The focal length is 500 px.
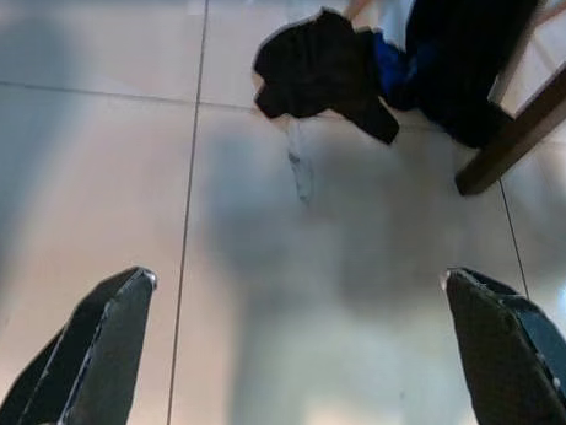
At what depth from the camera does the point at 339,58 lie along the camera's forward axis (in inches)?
39.12

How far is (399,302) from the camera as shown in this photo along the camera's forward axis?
0.849m

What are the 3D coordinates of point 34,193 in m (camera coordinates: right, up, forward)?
(-0.416, 0.032, 0.826)

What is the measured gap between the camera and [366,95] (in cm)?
98.7

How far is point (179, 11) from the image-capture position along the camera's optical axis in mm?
1033

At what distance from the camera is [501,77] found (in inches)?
36.73

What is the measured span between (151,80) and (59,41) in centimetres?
19.5

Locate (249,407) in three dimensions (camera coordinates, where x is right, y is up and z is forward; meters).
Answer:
(-0.048, -0.281, 0.725)

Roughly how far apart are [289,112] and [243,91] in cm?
9.8

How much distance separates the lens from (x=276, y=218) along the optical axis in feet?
2.871

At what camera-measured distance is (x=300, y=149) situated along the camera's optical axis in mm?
940

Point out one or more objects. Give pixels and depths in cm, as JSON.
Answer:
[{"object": "white tiled floor", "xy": [39, 162], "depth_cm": 84.5}]

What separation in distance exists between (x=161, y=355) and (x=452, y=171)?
632 mm

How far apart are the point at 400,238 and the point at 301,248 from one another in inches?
7.13

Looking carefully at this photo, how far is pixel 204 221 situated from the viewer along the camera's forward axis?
84.8cm
